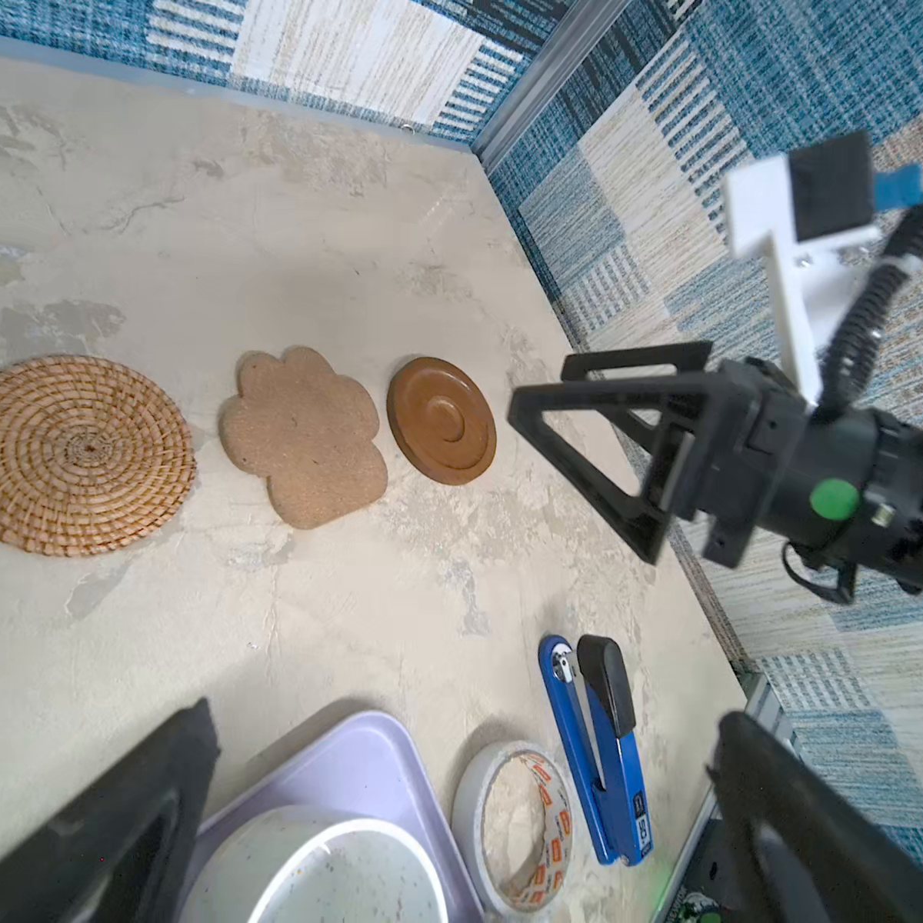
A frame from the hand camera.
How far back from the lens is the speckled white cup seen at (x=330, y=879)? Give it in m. Estimated at 0.27m.
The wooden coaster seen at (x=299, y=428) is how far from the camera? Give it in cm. Its depth is about 36cm.
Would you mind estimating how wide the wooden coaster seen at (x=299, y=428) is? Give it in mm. 126mm or so.
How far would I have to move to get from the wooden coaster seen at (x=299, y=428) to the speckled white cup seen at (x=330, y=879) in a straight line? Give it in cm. Roughly 24cm.
